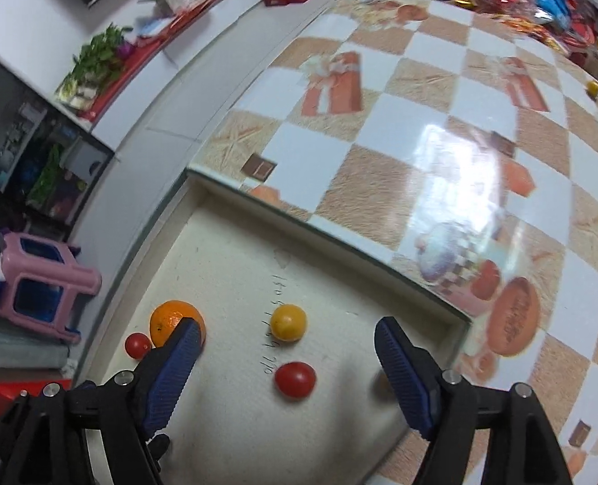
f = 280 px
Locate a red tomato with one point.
x=294, y=379

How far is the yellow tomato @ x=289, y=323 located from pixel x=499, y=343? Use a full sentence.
From the yellow tomato @ x=289, y=323 to pixel x=499, y=343 it is 13.4 cm.

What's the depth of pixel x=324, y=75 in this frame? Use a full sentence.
From where the picture was taken, pixel x=324, y=75 is about 23.0 cm away.

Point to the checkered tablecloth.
x=429, y=131

